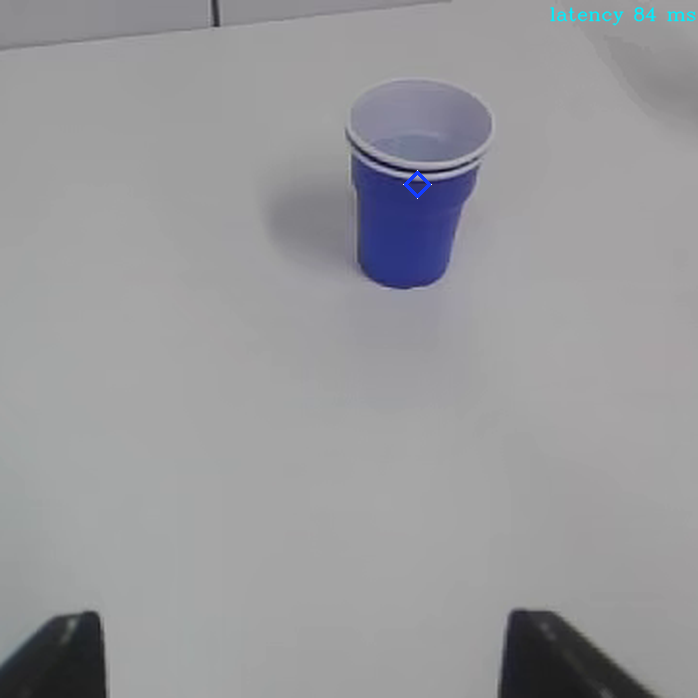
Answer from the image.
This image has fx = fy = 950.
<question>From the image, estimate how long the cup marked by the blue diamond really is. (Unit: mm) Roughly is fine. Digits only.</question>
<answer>102</answer>
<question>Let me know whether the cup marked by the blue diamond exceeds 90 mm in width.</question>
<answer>Nope.</answer>
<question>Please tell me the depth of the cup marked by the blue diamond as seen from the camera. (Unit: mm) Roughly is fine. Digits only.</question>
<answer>439</answer>
